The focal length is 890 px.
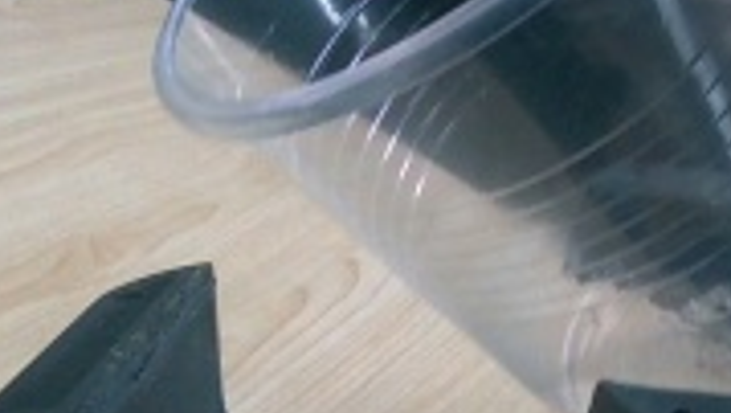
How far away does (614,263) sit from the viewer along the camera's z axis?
0.388 feet

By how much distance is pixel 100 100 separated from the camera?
42.5 centimetres

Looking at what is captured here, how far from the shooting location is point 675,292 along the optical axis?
0.400ft

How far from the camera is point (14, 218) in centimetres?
33.9

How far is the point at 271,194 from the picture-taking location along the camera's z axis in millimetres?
400

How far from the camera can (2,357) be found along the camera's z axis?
0.28 m

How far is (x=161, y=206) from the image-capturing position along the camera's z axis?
369 millimetres

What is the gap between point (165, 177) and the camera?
0.39 m
